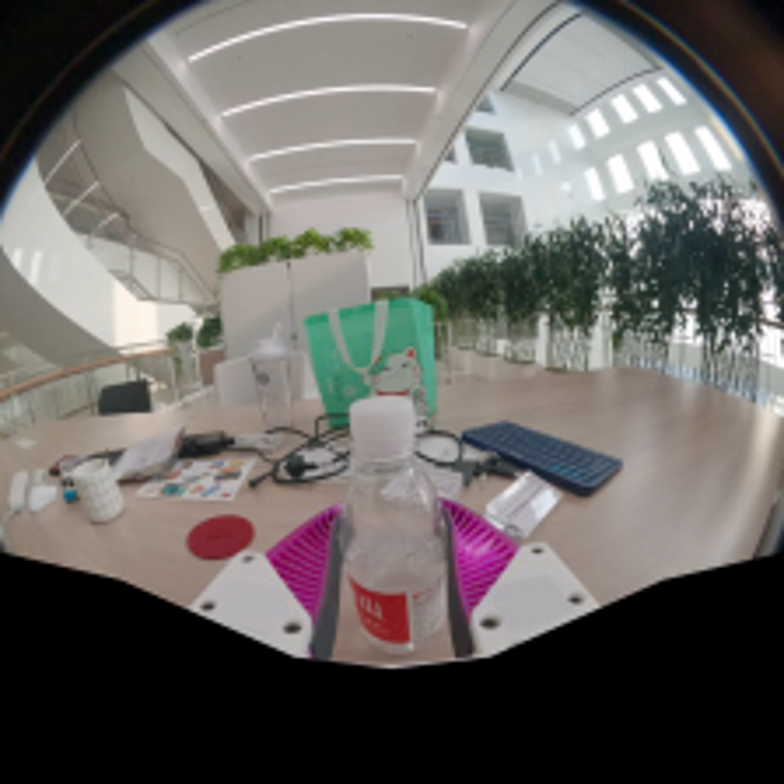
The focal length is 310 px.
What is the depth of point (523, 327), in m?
3.278
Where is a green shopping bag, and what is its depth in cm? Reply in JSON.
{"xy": [386, 348], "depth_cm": 59.6}
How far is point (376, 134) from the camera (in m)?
4.919
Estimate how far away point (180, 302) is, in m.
4.636
